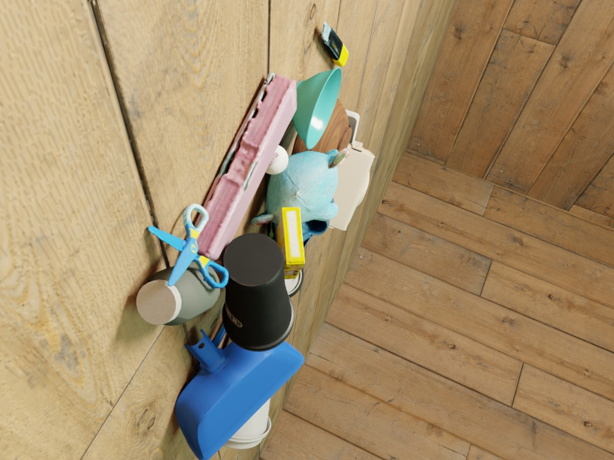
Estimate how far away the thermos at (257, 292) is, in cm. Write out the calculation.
Opposite edges: (257, 233), (258, 351)
Real size across the view: about 15.7 cm
Size in pixels = sqrt((258 - 257)^2 + (351 - 233)^2) = 118 px
Focal length: about 590 px
Depth = focal length * real size / size in pixels = 590 * 15.7 / 118 = 78.5 cm
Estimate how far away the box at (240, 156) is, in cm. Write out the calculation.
Opposite edges: (287, 78), (202, 255)
Real size across the view: about 23.6 cm
Size in pixels = sqrt((287 - 202)^2 + (255 - 78)^2) = 196 px
Depth = focal length * real size / size in pixels = 590 * 23.6 / 196 = 71.0 cm
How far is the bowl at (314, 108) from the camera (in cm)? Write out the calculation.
Opposite edges: (321, 72), (311, 149)
Real size across the view: about 11.2 cm
Size in pixels = sqrt((321 - 311)^2 + (149 - 72)^2) = 78 px
Depth = focal length * real size / size in pixels = 590 * 11.2 / 78 = 84.7 cm
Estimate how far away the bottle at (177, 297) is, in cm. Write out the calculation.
Opposite edges: (137, 294), (219, 293)
Real size across the view: about 8.7 cm
Size in pixels = sqrt((219 - 137)^2 + (294 - 293)^2) = 82 px
Depth = focal length * real size / size in pixels = 590 * 8.7 / 82 = 62.6 cm
